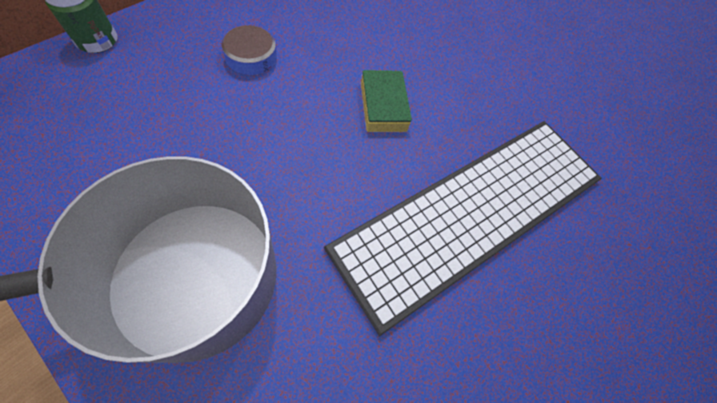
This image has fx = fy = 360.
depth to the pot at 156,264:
0.434 metres
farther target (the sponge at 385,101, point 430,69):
point 430,69
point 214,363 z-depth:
0.398 metres
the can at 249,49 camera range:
0.566 metres
